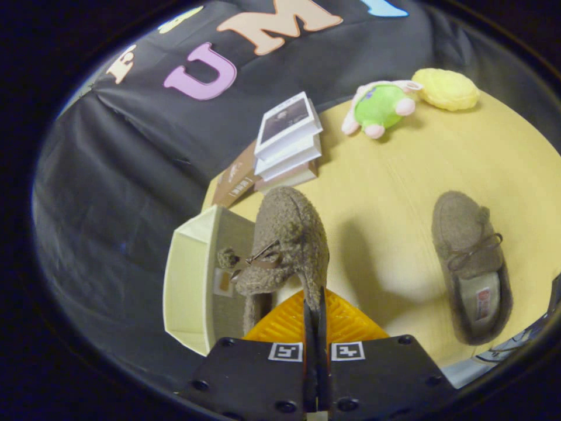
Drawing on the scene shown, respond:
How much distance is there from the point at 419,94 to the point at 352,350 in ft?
1.81

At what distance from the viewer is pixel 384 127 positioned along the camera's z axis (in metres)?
0.32

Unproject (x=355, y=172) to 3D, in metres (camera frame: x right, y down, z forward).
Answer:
(0.151, -0.092, 0.364)

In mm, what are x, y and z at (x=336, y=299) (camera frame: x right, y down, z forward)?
(36, 71, 116)

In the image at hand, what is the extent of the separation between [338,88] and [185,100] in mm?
668

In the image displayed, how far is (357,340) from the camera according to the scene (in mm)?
68

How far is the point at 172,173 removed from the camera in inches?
34.30

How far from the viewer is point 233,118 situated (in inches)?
29.82

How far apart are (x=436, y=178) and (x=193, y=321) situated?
1.926 feet

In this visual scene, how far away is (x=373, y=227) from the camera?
28.5 cm

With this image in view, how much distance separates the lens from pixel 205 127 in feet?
2.58

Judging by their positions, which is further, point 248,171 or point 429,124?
point 248,171

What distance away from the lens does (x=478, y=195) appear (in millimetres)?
175

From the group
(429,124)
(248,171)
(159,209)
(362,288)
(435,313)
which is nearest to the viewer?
(435,313)

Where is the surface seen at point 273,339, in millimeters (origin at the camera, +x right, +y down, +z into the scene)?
(-7, 76, 78)

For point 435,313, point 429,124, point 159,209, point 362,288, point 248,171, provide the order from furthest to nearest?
1. point 159,209
2. point 248,171
3. point 429,124
4. point 362,288
5. point 435,313

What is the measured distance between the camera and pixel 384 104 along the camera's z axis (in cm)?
28.5

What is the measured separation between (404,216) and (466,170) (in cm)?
15.8

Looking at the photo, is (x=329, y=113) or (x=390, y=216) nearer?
(x=390, y=216)

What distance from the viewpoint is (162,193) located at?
32.46 inches

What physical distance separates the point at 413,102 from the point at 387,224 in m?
0.28

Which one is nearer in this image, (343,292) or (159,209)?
(343,292)

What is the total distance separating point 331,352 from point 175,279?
0.40 meters
